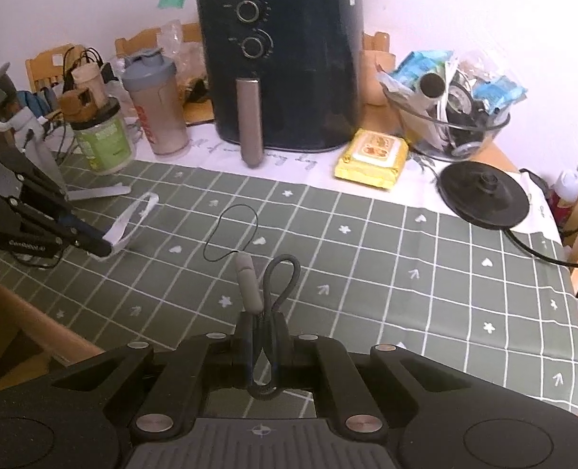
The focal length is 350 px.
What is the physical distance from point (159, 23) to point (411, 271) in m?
0.98

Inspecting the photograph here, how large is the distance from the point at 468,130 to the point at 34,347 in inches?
23.97

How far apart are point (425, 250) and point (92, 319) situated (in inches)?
16.53

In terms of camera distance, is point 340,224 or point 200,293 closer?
point 200,293

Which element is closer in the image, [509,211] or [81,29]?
[509,211]

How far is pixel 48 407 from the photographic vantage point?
52 millimetres

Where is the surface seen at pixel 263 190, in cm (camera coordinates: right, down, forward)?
(-3.8, -6.6, 52.8)

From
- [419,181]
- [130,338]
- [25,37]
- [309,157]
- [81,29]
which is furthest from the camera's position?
[25,37]

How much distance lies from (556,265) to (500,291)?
0.389 feet

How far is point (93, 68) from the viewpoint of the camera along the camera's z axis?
0.51 m

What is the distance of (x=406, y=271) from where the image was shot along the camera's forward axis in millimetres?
406

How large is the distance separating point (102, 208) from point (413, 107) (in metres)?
0.50

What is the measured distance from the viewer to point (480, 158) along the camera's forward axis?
22.12 inches

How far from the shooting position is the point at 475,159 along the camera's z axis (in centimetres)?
55.6

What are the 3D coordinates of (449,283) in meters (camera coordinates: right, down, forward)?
(0.190, 0.057, 0.389)

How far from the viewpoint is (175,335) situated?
36.1 centimetres

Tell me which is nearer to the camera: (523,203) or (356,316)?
(356,316)

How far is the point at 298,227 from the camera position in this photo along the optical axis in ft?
1.54

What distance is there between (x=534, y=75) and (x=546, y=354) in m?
0.64

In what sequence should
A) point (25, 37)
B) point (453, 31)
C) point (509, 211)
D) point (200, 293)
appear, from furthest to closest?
point (25, 37) > point (453, 31) > point (509, 211) > point (200, 293)

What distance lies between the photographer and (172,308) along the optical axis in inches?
15.20

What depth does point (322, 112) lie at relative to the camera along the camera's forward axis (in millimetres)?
532

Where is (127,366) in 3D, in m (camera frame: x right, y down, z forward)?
(-0.038, 0.032, 0.076)
